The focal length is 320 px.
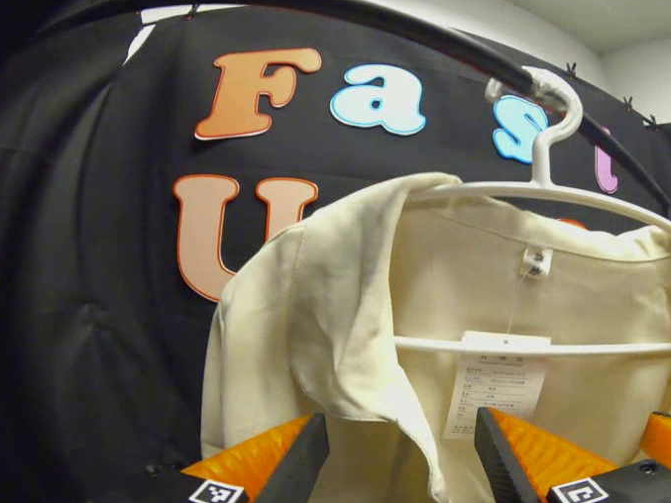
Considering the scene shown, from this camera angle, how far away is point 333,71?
2.240ft

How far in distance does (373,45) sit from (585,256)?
86.0 centimetres

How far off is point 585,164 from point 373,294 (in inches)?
41.10

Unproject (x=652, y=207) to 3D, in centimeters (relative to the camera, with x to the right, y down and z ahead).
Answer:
(116.5, -22.8, 73.2)

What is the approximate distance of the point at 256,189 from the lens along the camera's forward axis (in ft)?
2.16

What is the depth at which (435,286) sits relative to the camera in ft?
0.53

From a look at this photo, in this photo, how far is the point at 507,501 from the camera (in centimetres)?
5.9

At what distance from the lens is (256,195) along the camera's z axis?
0.66m

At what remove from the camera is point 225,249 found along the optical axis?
0.66 meters

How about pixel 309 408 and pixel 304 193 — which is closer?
pixel 309 408

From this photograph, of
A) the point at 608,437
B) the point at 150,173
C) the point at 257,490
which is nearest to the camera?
the point at 257,490

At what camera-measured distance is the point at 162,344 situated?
708 millimetres

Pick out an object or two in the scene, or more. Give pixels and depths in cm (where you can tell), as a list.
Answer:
- cream shirt (324,308): 15.5 cm
- black rail (363,10)

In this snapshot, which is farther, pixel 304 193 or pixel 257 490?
pixel 304 193

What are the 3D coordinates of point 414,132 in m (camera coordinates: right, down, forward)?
(0.175, -0.326, 0.689)

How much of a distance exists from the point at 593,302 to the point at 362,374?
0.14m

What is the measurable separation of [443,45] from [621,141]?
1220mm

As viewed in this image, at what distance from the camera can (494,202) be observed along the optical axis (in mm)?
152
